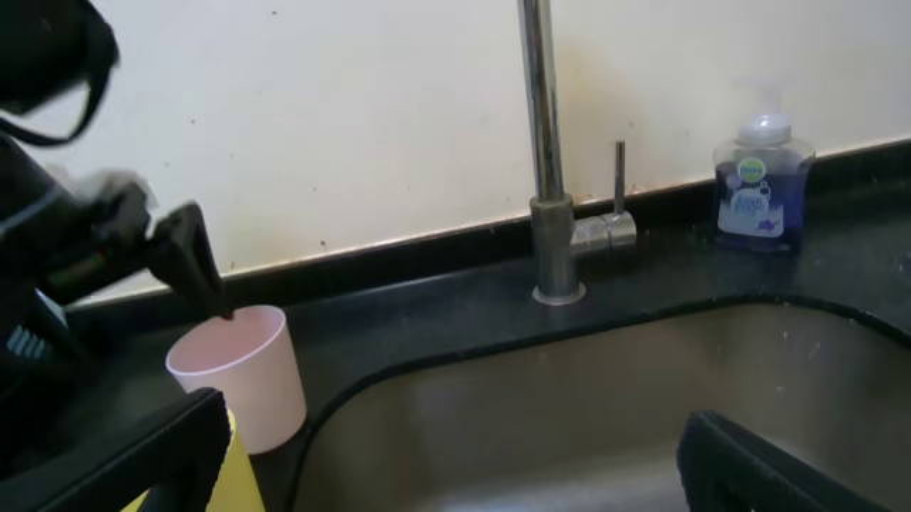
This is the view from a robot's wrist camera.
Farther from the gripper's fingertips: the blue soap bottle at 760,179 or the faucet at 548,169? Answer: blue soap bottle
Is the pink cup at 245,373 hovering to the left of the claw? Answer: yes
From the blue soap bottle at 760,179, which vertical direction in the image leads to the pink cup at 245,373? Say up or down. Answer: down
